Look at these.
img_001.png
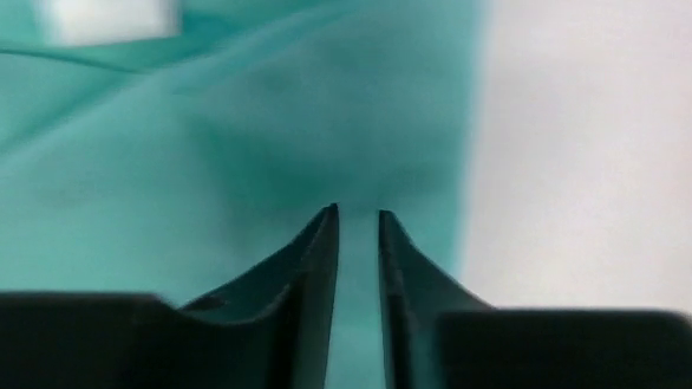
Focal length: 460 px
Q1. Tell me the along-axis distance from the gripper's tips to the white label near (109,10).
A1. Approximately 31 mm.

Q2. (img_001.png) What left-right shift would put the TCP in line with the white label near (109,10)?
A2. 68 mm to the left.

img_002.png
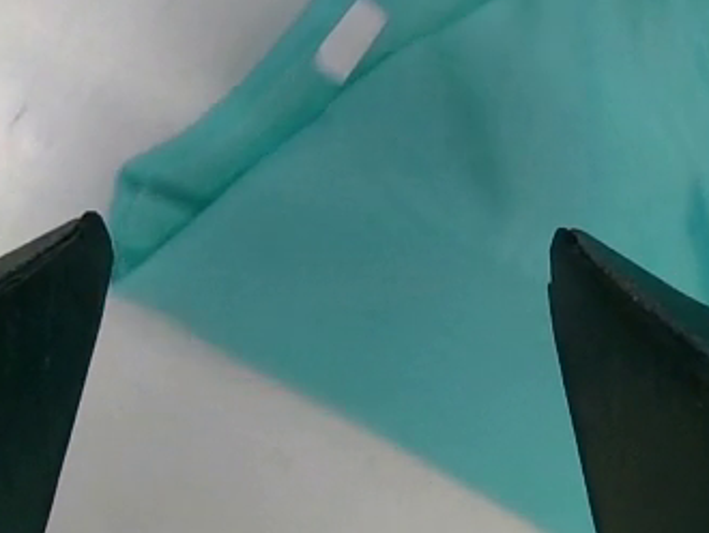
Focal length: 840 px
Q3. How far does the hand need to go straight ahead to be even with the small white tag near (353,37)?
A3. Approximately 132 mm.

